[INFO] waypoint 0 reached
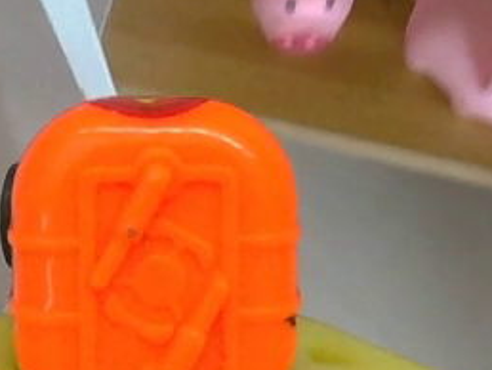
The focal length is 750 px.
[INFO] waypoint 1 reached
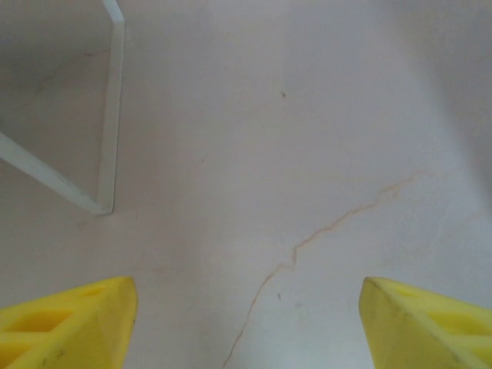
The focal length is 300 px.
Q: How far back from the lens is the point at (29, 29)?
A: 11.8 inches
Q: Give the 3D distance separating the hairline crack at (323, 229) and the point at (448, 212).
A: 3.3 inches
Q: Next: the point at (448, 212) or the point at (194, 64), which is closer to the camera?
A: The point at (448, 212)
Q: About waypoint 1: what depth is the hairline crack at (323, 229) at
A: 7.8 inches
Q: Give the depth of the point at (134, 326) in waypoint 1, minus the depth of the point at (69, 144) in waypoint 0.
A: 4.4 inches
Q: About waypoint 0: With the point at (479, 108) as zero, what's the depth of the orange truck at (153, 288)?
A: -5.9 inches
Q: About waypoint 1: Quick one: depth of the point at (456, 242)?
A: 7.5 inches
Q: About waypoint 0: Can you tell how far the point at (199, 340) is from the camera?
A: 2.7 inches
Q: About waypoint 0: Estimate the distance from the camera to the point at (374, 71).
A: 9.2 inches
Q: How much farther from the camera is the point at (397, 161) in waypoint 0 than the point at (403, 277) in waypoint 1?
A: 1.9 inches
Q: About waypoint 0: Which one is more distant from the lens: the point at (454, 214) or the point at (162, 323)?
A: The point at (454, 214)
